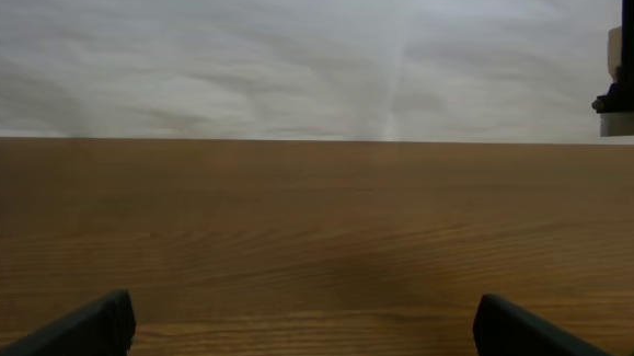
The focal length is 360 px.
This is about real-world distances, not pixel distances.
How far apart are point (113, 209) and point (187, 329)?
0.209 m

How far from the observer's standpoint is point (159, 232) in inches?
15.10

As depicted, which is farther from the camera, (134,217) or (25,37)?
(25,37)

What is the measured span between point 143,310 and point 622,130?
13.59 inches

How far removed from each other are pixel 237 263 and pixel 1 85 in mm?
489

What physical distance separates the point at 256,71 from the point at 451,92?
351mm

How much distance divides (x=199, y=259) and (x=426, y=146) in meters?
0.480

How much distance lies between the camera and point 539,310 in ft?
1.110

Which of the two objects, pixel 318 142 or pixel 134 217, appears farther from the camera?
pixel 318 142

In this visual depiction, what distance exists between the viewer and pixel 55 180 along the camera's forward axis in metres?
0.456

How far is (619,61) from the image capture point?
0.582 ft

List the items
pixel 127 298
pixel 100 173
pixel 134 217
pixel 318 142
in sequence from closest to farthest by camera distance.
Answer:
1. pixel 127 298
2. pixel 134 217
3. pixel 100 173
4. pixel 318 142

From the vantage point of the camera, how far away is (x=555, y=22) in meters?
0.621

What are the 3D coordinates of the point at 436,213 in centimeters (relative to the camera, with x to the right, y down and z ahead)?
(15.7, 4.6, 47.5)

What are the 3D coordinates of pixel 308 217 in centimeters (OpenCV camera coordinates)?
(-1.1, 4.9, 43.7)

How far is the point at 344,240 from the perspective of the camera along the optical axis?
0.404 meters

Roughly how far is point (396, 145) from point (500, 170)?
0.178 meters

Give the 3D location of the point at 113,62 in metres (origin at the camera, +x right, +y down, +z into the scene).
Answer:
(-0.315, -0.178, 0.534)

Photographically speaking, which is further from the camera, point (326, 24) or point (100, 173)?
point (326, 24)

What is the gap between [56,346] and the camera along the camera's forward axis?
67 mm

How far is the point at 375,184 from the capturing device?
52.8cm

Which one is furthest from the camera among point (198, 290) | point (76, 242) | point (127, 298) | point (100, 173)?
point (100, 173)

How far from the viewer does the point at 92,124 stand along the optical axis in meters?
0.572
